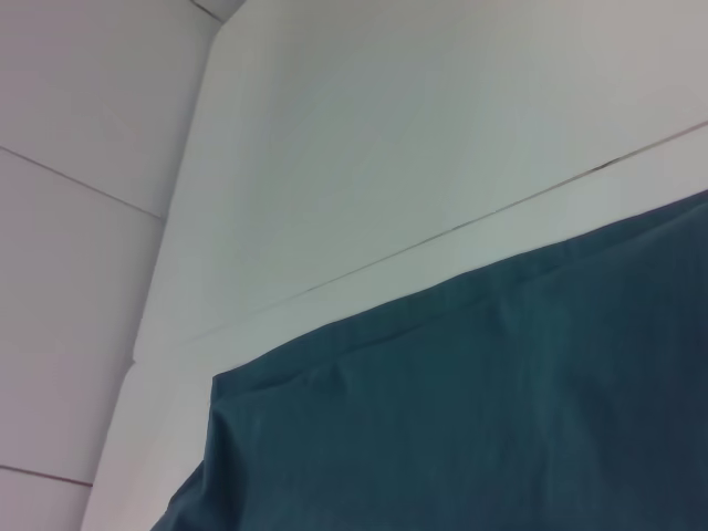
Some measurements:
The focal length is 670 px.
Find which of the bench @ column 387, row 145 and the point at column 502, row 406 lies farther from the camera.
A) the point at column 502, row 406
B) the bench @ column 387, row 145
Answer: B
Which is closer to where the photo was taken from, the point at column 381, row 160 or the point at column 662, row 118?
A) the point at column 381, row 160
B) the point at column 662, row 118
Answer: B
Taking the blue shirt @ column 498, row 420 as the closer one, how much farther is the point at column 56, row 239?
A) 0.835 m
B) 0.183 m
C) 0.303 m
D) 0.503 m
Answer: D
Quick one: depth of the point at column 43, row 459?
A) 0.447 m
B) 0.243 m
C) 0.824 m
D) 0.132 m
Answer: C
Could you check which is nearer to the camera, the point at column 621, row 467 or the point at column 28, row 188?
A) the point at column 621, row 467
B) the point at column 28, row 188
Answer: A
